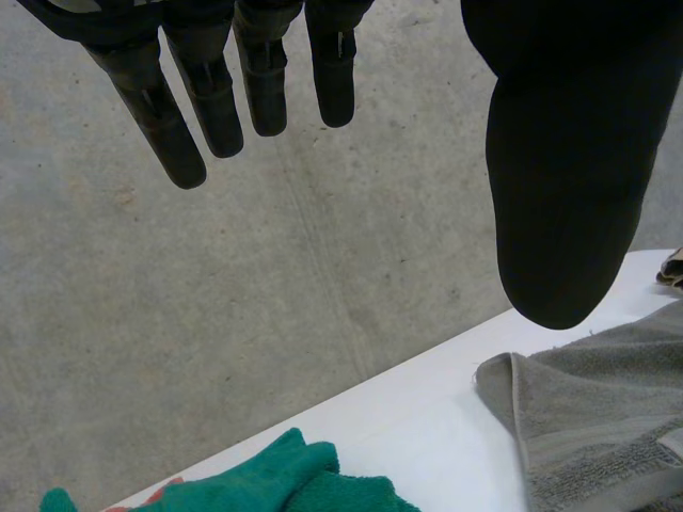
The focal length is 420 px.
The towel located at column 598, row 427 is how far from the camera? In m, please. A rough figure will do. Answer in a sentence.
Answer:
The towel located at column 598, row 427 is at a depth of 0.35 meters.
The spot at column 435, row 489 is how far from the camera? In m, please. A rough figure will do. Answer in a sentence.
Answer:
The spot at column 435, row 489 is at a depth of 0.39 meters.
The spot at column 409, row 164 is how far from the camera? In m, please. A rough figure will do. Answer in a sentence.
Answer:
The spot at column 409, row 164 is at a depth of 0.75 meters.
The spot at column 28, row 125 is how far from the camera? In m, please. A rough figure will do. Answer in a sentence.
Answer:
The spot at column 28, row 125 is at a depth of 0.57 meters.
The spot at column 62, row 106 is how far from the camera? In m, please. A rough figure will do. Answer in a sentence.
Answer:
The spot at column 62, row 106 is at a depth of 0.58 meters.
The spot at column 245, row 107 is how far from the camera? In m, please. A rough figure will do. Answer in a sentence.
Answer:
The spot at column 245, row 107 is at a depth of 0.66 meters.
